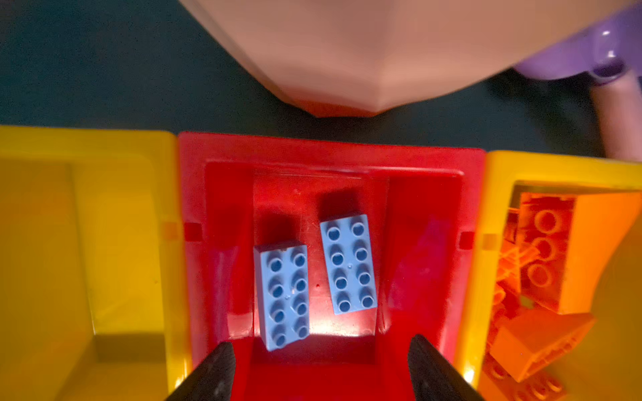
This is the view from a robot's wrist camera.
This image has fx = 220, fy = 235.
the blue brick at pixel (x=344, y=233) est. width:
3.1 cm
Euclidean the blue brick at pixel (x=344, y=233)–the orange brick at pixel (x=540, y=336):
13.1 cm
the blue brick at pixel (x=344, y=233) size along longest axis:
6.0 cm
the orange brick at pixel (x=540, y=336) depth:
13.6 cm
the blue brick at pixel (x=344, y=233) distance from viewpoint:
15.0 cm
